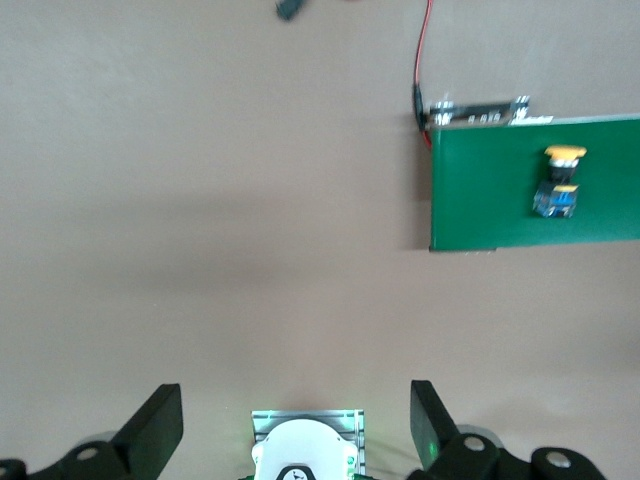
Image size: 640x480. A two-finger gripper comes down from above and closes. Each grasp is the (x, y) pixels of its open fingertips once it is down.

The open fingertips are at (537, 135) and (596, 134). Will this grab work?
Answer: No

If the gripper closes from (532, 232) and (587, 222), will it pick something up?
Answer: No

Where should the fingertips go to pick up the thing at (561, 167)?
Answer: [[527, 191], [590, 188]]

